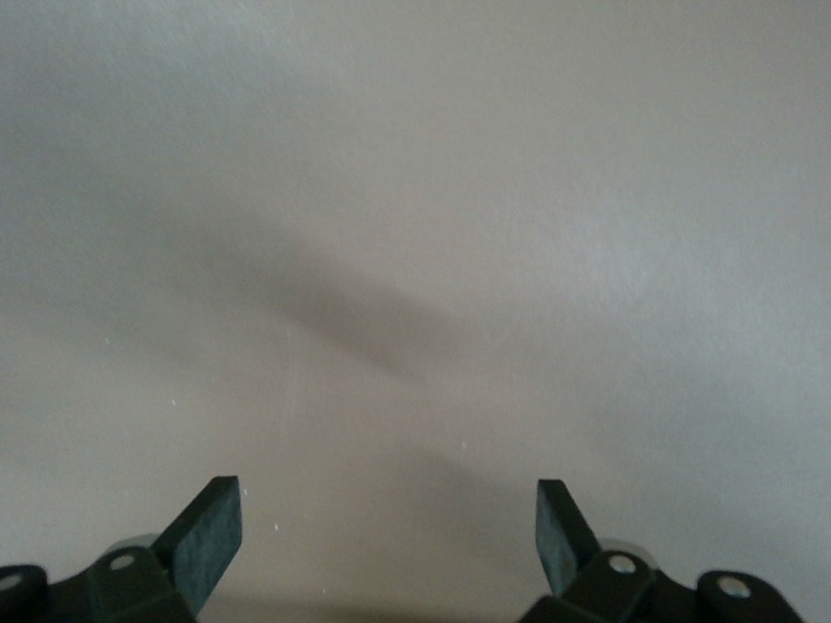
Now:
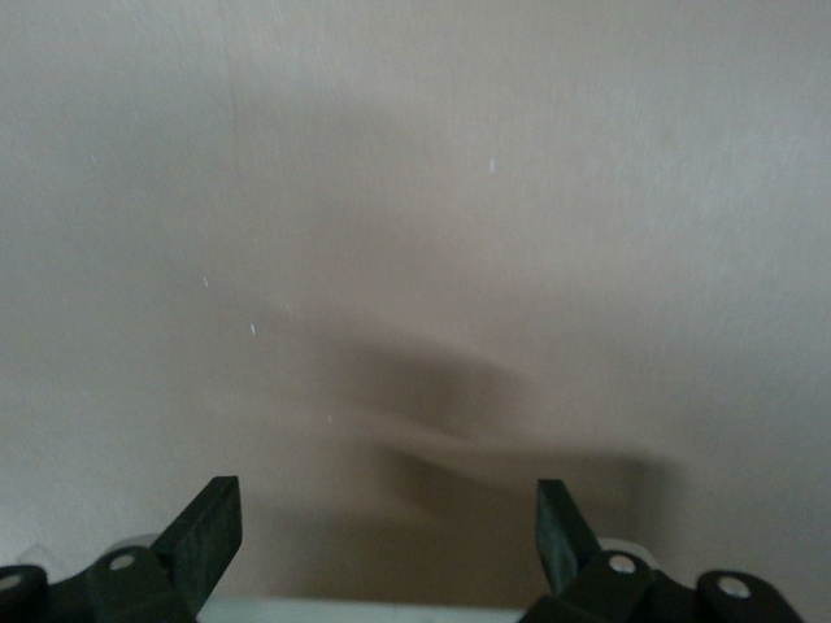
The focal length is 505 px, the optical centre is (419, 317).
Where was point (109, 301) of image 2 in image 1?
[163, 500]
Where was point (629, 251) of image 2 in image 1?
hidden
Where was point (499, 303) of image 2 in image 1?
[455, 530]
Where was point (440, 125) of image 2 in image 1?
[431, 420]
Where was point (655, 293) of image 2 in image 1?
hidden
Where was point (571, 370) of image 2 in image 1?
[500, 575]
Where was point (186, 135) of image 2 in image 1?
[247, 401]
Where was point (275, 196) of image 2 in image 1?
[307, 447]
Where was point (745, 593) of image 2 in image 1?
on the gripper
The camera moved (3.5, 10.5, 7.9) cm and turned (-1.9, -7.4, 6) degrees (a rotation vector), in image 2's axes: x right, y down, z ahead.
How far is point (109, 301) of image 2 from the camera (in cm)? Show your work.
Match in image 1: (163, 500)
Lens distortion: small
With the camera's turn undone = (163, 500) rotated by (1.9, 7.4, -6) degrees = (261, 493)
Shift in y = 493 - 301 = 192 px
Pixels from centre = 493 - 317 = 176 px
Depth = (focal length * move down - pixels from centre * move ahead) / shift = (505 * 10.5 - 176 * 7.9) / 192 = (5302.5 - 1390.4) / 192 = 3912.1 / 192 = 20.4 cm
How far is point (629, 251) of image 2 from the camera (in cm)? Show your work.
Match in image 1: hidden, so can't triangulate
Depth ≈ 17.6 cm
